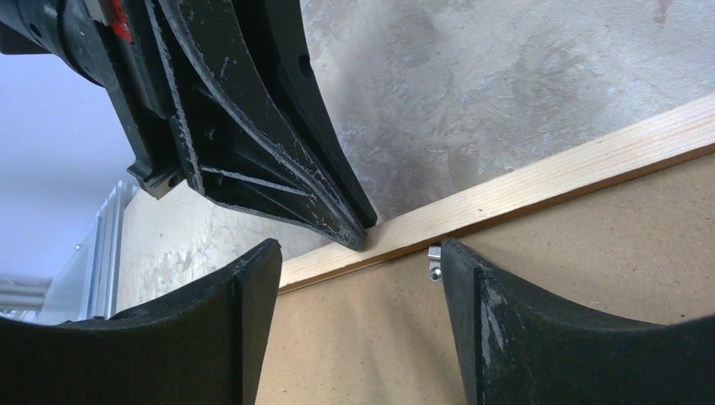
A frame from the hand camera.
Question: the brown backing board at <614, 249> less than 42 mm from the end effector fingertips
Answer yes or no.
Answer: No

